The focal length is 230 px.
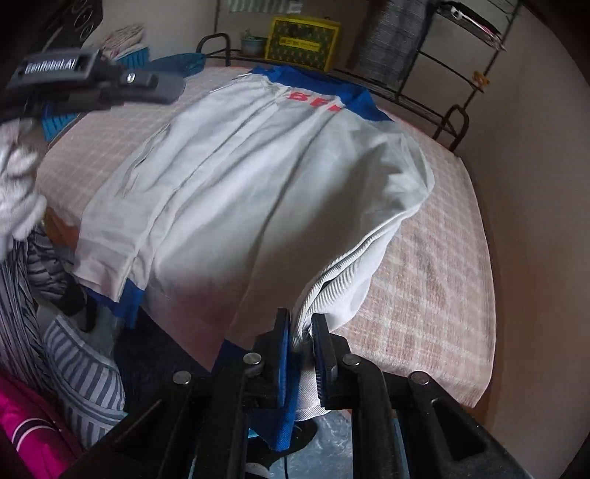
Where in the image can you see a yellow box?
(302,44)

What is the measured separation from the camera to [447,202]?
14.83 inches

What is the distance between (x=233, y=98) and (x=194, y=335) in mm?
399

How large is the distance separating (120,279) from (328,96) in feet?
1.794

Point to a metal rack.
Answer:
(424,63)

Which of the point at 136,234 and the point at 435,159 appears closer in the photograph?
the point at 136,234

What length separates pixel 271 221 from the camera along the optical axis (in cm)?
24.6

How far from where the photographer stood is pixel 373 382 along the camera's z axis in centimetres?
6.0

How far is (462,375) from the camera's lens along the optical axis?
0.223 metres

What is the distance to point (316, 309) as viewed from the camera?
4.68 inches

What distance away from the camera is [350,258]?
13.5cm

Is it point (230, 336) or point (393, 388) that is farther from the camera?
point (230, 336)

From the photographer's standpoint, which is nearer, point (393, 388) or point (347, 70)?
point (393, 388)

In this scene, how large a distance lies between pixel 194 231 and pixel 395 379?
0.724ft

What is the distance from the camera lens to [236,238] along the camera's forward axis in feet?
0.763

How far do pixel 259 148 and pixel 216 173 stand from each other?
7.6cm

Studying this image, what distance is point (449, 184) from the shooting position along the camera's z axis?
415 mm

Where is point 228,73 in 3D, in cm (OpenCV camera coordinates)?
(-20.6, -54.6, 49.0)

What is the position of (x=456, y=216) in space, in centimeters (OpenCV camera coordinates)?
(31.7, -7.9, 36.5)
